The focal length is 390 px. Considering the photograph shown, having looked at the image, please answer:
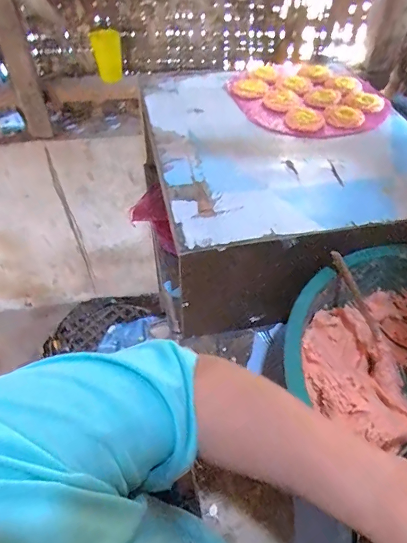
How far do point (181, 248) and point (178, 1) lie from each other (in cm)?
84.2

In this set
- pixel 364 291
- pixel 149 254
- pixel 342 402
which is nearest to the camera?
pixel 342 402

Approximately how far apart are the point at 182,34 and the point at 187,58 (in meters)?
0.068

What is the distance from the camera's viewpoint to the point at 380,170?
27.06 inches

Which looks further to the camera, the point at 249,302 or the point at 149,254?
the point at 149,254

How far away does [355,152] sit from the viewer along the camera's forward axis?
2.342 feet

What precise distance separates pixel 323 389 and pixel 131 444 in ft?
1.199

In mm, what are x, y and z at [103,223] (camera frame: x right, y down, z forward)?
(-348, -167, 1339)

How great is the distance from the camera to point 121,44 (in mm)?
1044

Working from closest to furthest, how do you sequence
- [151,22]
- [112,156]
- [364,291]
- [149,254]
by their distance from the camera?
1. [364,291]
2. [151,22]
3. [112,156]
4. [149,254]

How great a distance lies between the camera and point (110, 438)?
240 mm

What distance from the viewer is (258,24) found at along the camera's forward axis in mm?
1081

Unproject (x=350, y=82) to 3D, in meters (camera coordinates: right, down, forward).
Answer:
(0.327, -0.421, 0.861)

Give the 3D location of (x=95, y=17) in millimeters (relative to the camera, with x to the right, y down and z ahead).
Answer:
(-280, -653, 996)

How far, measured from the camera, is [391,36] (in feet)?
3.515

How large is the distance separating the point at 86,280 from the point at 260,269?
3.432ft

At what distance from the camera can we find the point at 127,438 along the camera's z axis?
9.82 inches

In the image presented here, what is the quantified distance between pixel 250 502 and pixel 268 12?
116.9 cm

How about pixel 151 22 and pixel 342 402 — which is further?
pixel 151 22

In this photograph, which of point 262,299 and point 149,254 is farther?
point 149,254

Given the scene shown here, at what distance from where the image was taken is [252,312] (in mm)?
721

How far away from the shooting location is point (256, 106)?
0.813m

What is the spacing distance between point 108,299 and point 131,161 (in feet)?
2.257
